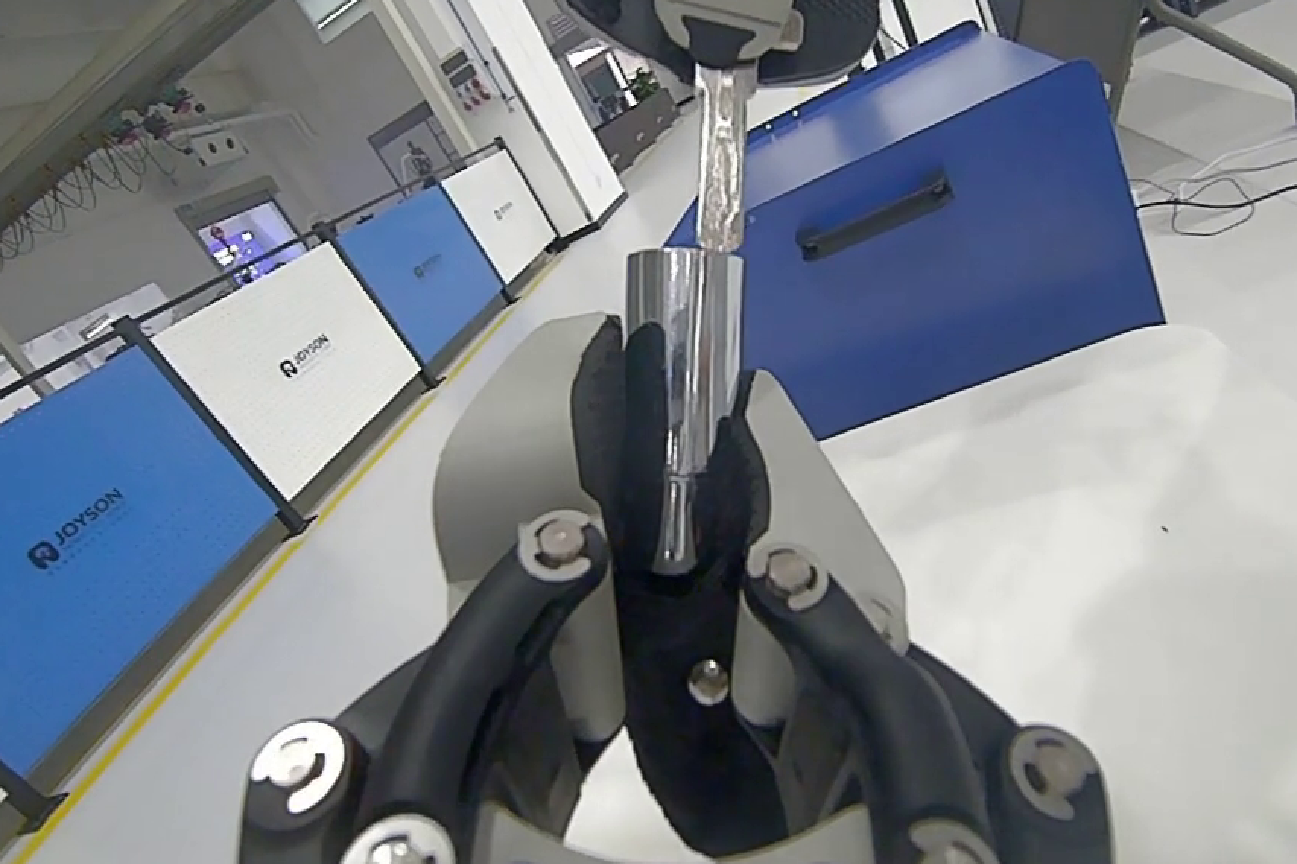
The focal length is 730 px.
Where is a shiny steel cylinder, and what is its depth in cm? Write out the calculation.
Pixel: (688, 297)
Edges: (678, 572), (685, 249)
Apparent size = √((685 - 678)² + (572 - 249)²) = 323 px
Real size ≈ 4.9 cm
Distance = focal length · real size / apparent size = 730 · 4.9 / 323 = 11.1 cm
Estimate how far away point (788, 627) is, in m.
0.08
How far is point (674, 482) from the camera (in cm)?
10.7
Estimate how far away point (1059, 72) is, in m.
0.57
